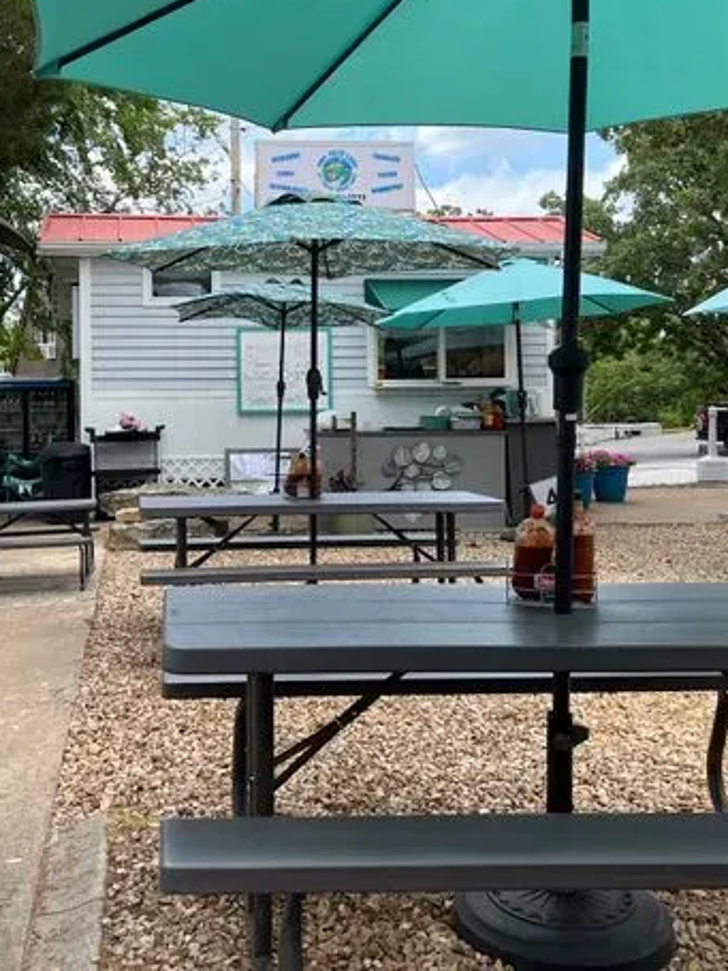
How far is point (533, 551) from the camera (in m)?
2.631
